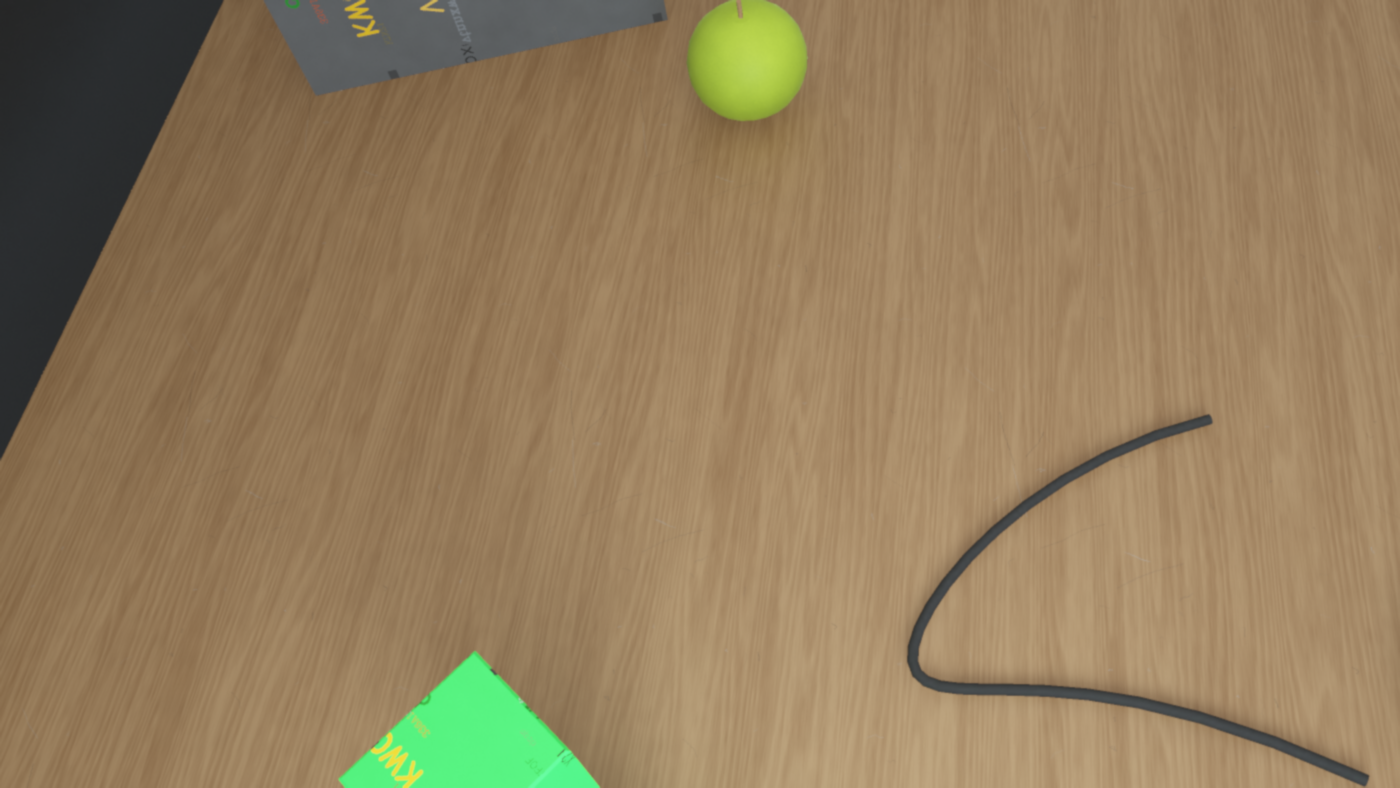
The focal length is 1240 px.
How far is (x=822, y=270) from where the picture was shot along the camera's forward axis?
617 mm

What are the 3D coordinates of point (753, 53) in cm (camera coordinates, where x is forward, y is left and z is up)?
(62.9, -2.7, 17.3)

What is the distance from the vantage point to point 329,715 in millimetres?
530

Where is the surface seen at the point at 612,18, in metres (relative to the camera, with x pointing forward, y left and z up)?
(0.721, 0.051, 0.218)

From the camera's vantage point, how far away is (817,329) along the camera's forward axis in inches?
23.59

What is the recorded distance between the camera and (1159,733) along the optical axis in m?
0.48

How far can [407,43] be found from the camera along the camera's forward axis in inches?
28.10

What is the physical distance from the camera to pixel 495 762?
0.32m

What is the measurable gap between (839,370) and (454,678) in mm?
301

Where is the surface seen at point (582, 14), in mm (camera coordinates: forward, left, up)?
(715, 68, 219)

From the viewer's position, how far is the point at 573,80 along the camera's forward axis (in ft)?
2.34

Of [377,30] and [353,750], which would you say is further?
[377,30]

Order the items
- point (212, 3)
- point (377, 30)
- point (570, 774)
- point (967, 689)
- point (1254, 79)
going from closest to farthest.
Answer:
point (570, 774)
point (967, 689)
point (1254, 79)
point (377, 30)
point (212, 3)

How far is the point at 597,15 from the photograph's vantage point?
71.7 cm

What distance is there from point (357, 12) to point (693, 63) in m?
0.20

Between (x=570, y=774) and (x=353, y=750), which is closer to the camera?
(x=570, y=774)

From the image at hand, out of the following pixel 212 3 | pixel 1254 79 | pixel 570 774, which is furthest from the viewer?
pixel 212 3

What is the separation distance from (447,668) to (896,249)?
0.961ft

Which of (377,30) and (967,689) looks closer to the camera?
(967,689)

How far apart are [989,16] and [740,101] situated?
0.529 ft

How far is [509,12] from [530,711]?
492mm

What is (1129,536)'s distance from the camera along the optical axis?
1.714 feet

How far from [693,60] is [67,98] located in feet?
1.36
